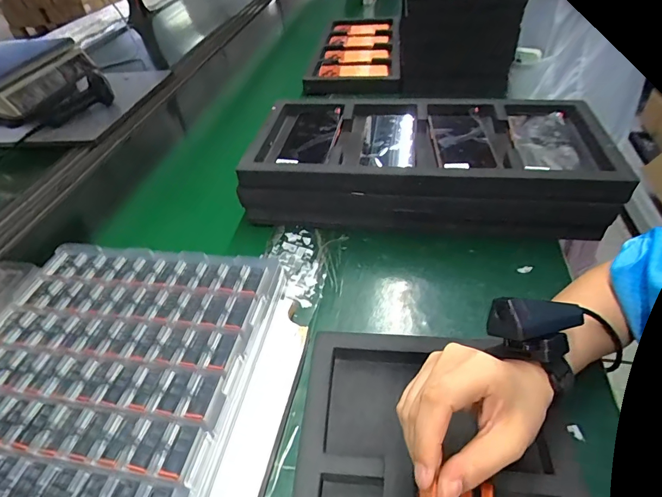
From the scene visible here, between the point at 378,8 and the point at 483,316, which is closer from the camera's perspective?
the point at 483,316

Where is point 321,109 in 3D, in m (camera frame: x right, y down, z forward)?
(-0.016, -0.229, 0.671)

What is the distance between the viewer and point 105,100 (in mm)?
952

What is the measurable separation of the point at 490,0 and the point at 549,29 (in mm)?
172

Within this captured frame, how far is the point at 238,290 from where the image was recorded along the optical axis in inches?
17.94

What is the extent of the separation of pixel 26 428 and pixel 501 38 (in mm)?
956

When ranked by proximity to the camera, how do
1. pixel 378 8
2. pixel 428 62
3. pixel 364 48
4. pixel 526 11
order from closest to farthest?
pixel 526 11, pixel 428 62, pixel 364 48, pixel 378 8

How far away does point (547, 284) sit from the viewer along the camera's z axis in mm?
483

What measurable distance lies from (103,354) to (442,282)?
1.255ft

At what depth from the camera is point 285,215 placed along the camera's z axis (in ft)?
1.913

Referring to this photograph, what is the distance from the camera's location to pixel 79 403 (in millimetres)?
369

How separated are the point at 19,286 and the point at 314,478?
0.425m

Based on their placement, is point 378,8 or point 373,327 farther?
point 378,8

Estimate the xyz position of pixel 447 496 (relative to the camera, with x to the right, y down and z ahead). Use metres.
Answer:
(0.064, 0.136, 0.223)

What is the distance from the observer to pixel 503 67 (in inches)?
34.51

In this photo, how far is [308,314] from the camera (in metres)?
0.479

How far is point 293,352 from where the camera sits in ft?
1.398

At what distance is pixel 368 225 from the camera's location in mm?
561

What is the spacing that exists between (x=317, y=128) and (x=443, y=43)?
0.389 metres

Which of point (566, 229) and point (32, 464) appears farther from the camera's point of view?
point (566, 229)

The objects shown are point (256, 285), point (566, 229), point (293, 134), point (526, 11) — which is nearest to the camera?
point (256, 285)

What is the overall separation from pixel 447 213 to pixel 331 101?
28.6cm

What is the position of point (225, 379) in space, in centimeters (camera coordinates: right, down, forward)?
(-9.7, 12.0, 37.2)
